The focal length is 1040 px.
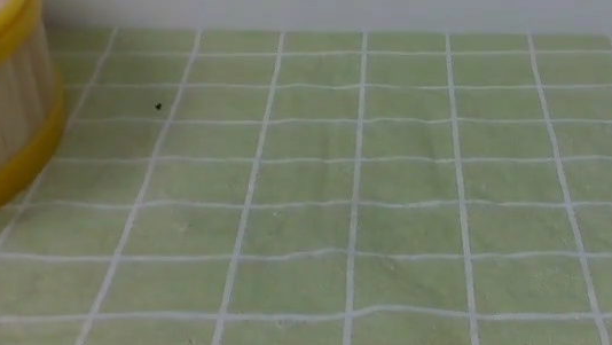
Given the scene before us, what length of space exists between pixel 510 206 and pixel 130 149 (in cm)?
18.4

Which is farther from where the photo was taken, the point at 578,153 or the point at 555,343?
the point at 578,153

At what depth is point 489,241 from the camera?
430mm

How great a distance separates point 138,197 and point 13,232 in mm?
54

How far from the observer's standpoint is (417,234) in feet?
1.44

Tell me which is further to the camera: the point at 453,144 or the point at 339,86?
the point at 339,86

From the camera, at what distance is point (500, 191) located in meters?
0.46

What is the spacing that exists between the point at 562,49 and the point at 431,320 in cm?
26.2

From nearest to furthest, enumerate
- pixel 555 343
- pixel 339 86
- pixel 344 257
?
pixel 555 343 < pixel 344 257 < pixel 339 86

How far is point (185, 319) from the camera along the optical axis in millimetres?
396

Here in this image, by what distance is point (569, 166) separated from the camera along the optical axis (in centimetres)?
48.1

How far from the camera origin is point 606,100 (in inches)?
21.14

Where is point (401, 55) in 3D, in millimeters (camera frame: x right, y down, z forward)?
(54, -66, 592)

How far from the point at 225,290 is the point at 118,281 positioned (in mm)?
43

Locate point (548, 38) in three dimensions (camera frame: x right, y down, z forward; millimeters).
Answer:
(142, -79, 607)

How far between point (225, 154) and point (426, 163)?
96 mm

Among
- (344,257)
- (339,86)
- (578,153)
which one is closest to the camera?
(344,257)

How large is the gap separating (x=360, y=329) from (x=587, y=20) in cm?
30.1

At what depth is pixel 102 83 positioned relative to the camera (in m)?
0.57

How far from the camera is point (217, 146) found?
509mm

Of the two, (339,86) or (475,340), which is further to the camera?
(339,86)

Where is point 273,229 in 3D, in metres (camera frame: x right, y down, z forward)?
(-0.014, 0.024, 0.445)

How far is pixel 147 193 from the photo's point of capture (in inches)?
18.74
